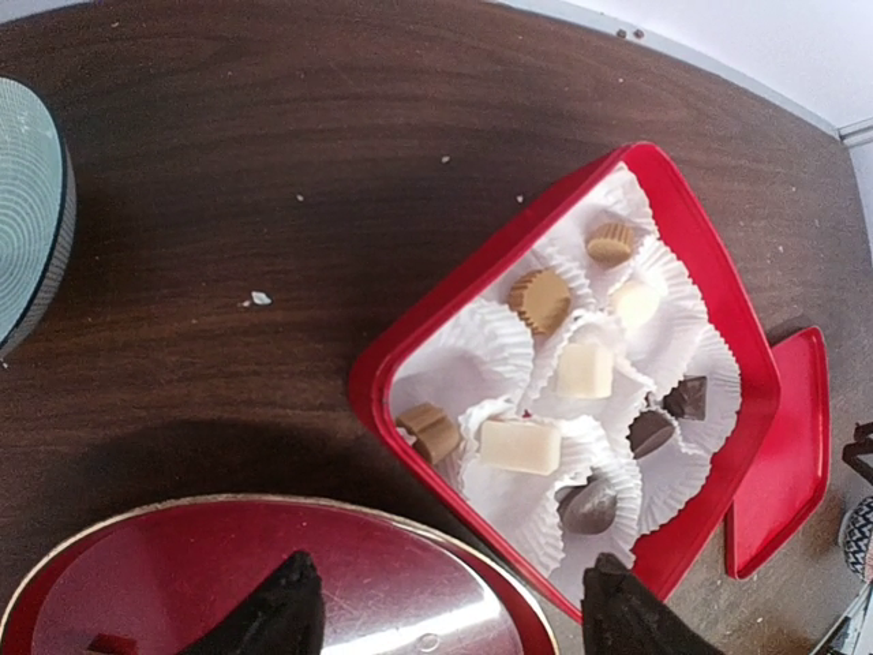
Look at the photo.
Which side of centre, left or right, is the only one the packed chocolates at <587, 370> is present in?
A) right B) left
A
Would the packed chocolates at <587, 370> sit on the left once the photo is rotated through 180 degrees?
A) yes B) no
A
